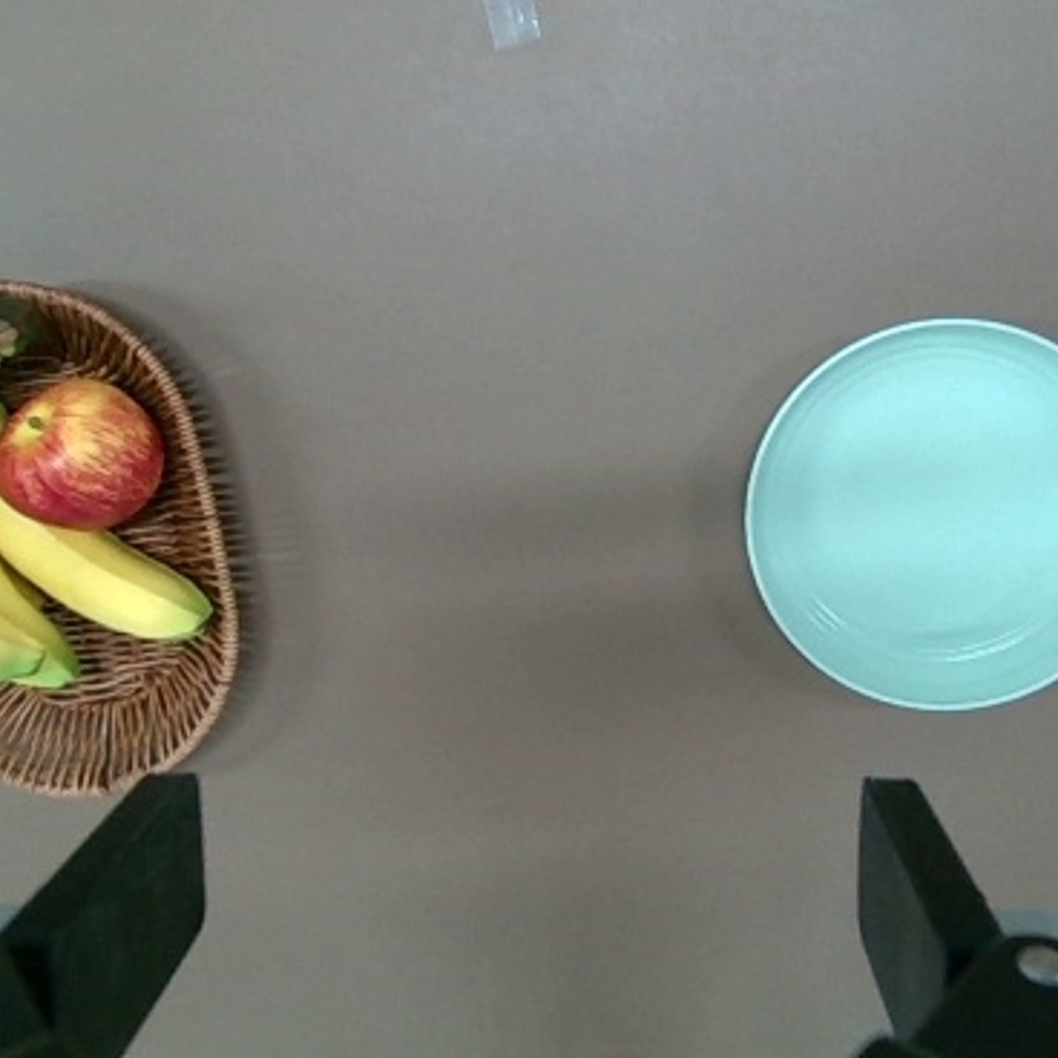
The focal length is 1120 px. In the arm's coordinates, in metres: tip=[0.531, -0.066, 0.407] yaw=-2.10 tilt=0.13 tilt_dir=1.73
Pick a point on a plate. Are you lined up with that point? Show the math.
Plate: pixel (950, 484)
Where the gripper would land: (663, 365)
Error right in the image ≈ 0.145 m
Error up in the image ≈ -0.061 m
Image right, in the arm's axes = (cos(yaw), sin(yaw)) = (cos(-2.10), sin(-2.10)) = (-0.505, -0.863)
Image up, in the arm's axes = (-sin(yaw), cos(yaw)) = (0.863, -0.505)
Move = error right × image right + error up × image up = 0.145 × (-0.505, -0.863) + (-0.061) × (0.863, -0.505) = (-0.126, -0.094) m
Target = tip + move = (0.531, -0.066) + (-0.126, -0.094) = (0.405, -0.160) m
Distance to move = √((-0.126)² + (-0.094)²) = 0.157 m
Lined up (within 0.02 m)? 0.157 ≥ 0.02, so no
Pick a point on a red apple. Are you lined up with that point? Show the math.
Red apple: pixel (81, 452)
Where the gripper would land: (663, 365)
Error right in the image ≈ -0.272 m
Error up in the image ≈ -0.027 m
Image right, in the arm's axes = (cos(yaw), sin(yaw)) = (cos(-2.10), sin(-2.10)) = (-0.505, -0.863)
Image up, in the arm's axes = (-sin(yaw), cos(yaw)) = (0.863, -0.505)
Move = error right × image right + error up × image up = -0.272 × (-0.505, -0.863) + (-0.027) × (0.863, -0.505) = (0.114, 0.248) m
Target = tip + move = (0.531, -0.066) + (0.114, 0.248) = (0.645, 0.182) m
Distance to move = √(0.114² + 0.248²) = 0.273 m
Lined up (within 0.02 m)? 0.273 ≥ 0.02, so no
